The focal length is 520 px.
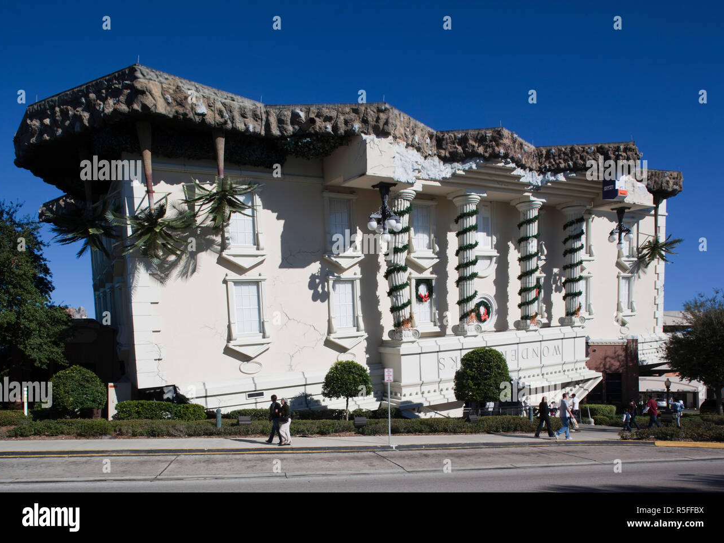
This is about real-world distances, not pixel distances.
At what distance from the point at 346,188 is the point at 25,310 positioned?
13082mm

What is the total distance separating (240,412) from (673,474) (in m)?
13.2

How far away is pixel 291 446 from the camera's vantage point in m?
14.4

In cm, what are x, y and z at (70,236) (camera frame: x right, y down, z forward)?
(-1093, -131, 1938)

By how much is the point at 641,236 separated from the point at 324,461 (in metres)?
30.5

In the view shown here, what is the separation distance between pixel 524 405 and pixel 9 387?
2182 centimetres

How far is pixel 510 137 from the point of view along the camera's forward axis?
24.6 meters

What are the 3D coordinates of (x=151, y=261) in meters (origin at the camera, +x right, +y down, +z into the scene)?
(-7.39, -0.35, 18.11)

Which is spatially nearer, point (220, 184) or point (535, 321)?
point (220, 184)

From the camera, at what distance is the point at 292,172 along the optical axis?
21.3 meters

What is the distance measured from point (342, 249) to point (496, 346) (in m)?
9.20

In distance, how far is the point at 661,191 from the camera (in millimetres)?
34497

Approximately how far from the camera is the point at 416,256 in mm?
24574

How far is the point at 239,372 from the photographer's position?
19805 mm

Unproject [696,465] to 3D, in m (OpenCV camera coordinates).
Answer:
(8.93, 5.17, 13.75)

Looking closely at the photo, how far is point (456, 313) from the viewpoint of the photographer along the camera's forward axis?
86.1 feet

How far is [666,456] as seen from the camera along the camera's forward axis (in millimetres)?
14727

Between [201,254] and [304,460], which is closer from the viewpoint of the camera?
[304,460]

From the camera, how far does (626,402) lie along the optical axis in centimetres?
3141

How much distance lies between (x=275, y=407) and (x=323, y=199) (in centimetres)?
1053

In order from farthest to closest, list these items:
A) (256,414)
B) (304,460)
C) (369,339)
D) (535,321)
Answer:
(535,321) → (369,339) → (256,414) → (304,460)

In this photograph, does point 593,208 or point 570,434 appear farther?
point 593,208
